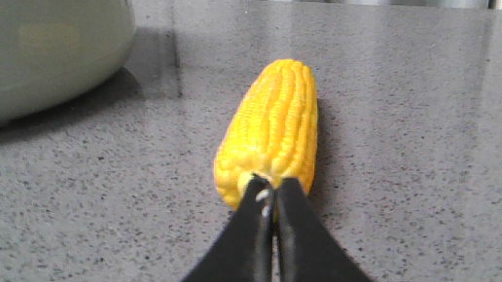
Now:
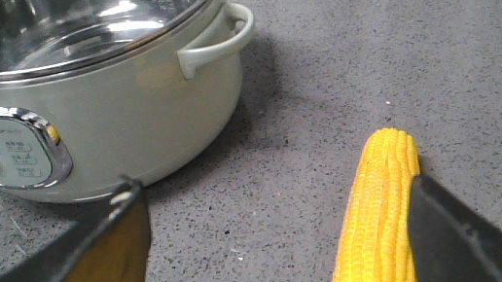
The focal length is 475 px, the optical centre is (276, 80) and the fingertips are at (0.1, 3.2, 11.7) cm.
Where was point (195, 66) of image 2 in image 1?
out of view
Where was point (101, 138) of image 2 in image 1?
out of view
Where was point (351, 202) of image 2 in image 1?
[243, 100]
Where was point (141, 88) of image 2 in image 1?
out of view
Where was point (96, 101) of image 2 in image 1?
out of view
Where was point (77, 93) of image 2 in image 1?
out of view
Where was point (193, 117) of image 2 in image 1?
[71, 37]
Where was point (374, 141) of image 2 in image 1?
[270, 65]
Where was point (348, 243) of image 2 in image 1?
[236, 119]
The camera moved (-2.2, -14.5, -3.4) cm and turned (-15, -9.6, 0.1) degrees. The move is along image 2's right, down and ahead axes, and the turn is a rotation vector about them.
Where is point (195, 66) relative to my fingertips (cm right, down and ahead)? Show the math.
Match in image 1: out of view, so can't triangulate
Estimated depth ~ 33.3 cm
Right of the camera = (x - centre x) * depth / focal length = (195 - 276) * 33.3 / 475 = -5.7 cm
Down from the camera = (y - centre y) * depth / focal length = (66 - 80) * 33.3 / 475 = -1.0 cm
From the fingertips = (right, down, depth) - fingertips = (-5.7, -1.0, 33.3) - (0.1, 3.2, 11.7) = (-5.8, -4.2, 21.6) cm
Between the fingers? no
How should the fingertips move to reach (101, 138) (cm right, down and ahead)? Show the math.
Match in image 1: out of view, so can't triangulate
Estimated depth ~ 32.6 cm
Right of the camera = (x - centre x) * depth / focal length = (101 - 276) * 32.6 / 475 = -12.0 cm
Down from the camera = (y - centre y) * depth / focal length = (138 - 80) * 32.6 / 475 = 4.0 cm
From the fingertips = (right, down, depth) - fingertips = (-12.0, 4.0, 32.6) - (0.1, 3.2, 11.7) = (-12.1, 0.8, 20.9) cm
Between the fingers? no
